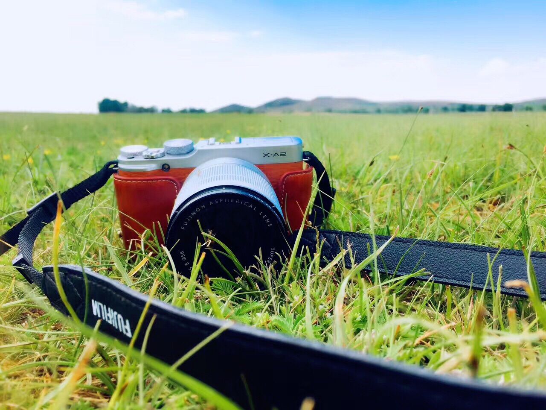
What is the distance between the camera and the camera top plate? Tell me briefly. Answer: Roughly 0.352 m from the viewpoint.
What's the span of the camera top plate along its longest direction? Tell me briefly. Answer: Around 0.117 m long.
